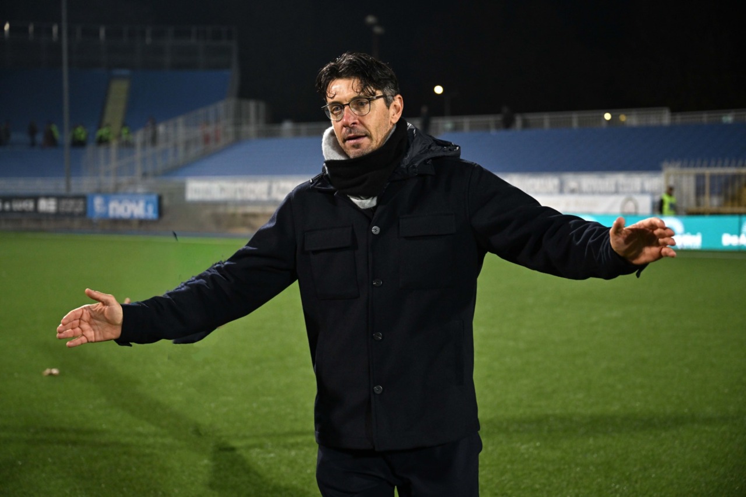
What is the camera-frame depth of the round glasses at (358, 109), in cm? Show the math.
Edges: (323, 109), (386, 96)
Actual size across the view: about 15.0 cm
Size in the image = sqrt((386 - 323)^2 + (109 - 96)^2) = 64 px
Focal length: about 1090 px
Depth = focal length * actual size / size in the image = 1090 * 15.0 / 64 = 255.5 cm
